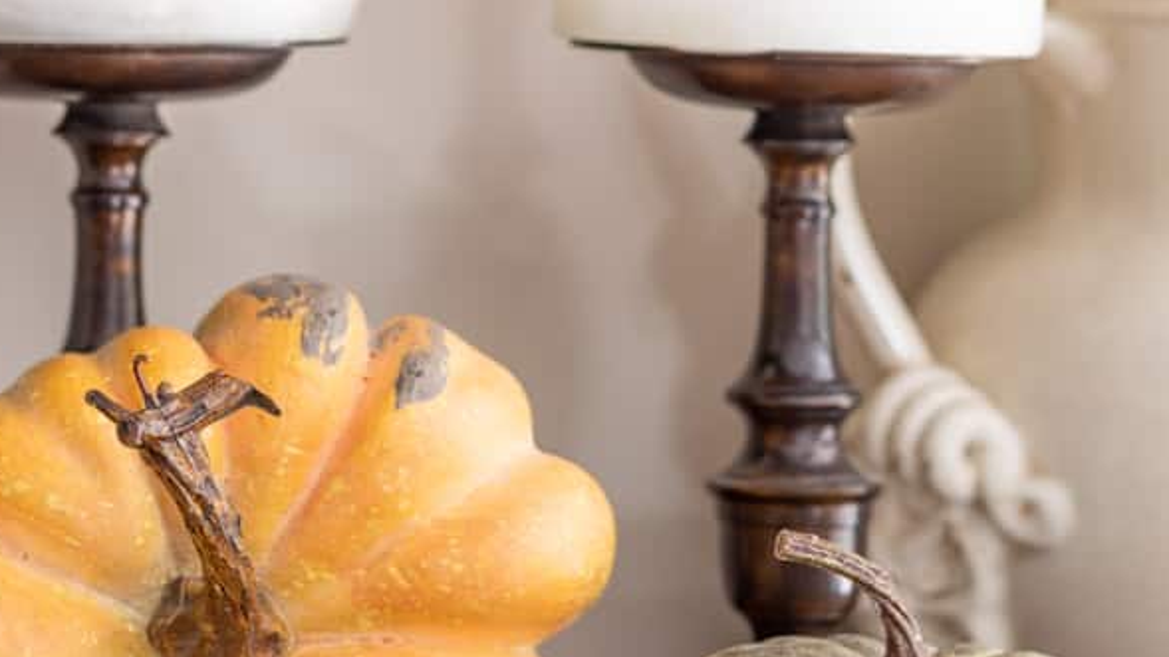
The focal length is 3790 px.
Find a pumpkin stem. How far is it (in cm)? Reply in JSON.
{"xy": [229, 582], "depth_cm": 71.8}
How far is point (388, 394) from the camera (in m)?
0.75
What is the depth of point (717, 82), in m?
0.80
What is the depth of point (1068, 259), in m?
0.88
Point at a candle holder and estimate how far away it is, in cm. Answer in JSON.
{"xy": [106, 197], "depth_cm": 81.4}
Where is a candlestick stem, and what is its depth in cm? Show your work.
Location: (792, 322)
Opposite edges: (788, 632), (800, 56)
Size in pixels = sqrt((800 - 788)**2 + (632 - 56)**2) = 576 px
Actual size ~ 12.7 cm
Distance from the camera = focal length * actual size / size in pixels = 3790 * 12.7 / 576 = 83.6 cm
